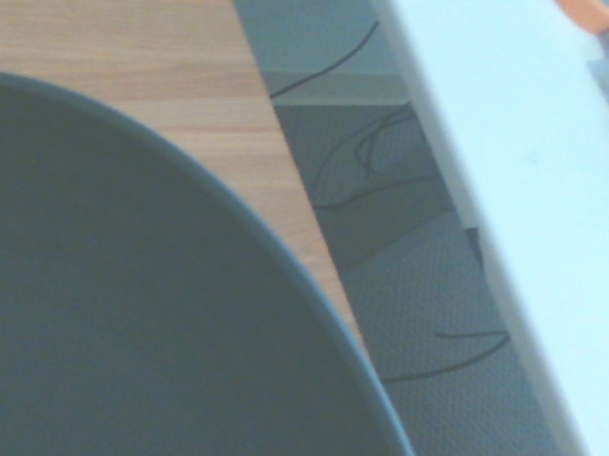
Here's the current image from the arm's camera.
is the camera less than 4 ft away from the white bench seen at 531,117 Yes.
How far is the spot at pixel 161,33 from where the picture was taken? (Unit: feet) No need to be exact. ~2 ft.
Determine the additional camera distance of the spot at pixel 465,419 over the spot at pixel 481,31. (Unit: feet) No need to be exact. ~3 ft.
